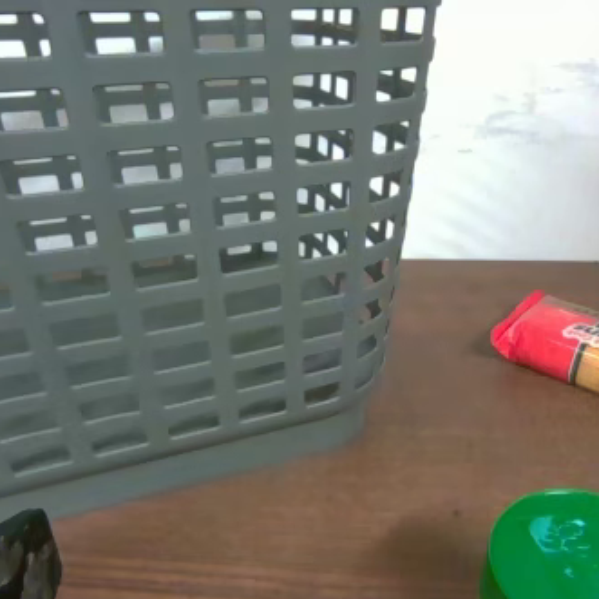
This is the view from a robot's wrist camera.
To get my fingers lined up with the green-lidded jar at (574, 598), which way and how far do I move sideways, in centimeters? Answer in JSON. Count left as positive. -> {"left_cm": -6.4}
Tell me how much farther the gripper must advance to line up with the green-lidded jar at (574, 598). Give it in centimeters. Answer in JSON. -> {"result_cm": 5.8}
